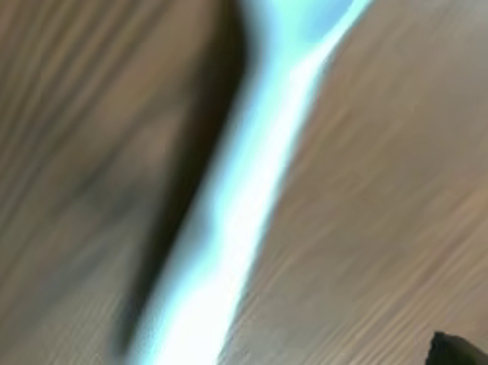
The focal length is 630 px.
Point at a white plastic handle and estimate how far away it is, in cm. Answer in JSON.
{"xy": [179, 336], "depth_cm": 14.7}
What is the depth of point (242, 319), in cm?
15.7
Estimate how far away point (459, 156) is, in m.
0.137
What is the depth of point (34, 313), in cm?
15.4
